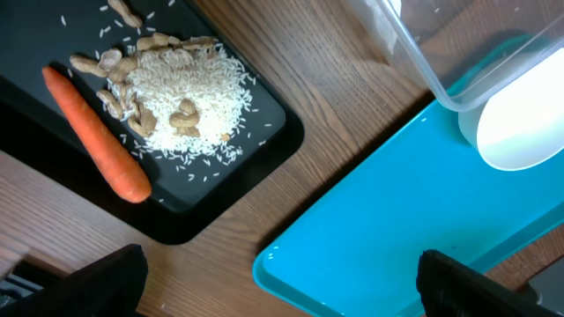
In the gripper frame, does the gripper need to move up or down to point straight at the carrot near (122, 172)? down
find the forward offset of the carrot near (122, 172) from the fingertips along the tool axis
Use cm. about 15.5 cm
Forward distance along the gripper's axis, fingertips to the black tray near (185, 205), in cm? about 19.1 cm
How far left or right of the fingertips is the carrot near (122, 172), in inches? left by 5.7 in
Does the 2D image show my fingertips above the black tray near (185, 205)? no
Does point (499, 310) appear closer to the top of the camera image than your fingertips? no
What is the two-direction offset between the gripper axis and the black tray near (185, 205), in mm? left by 109 mm and down by 113 mm
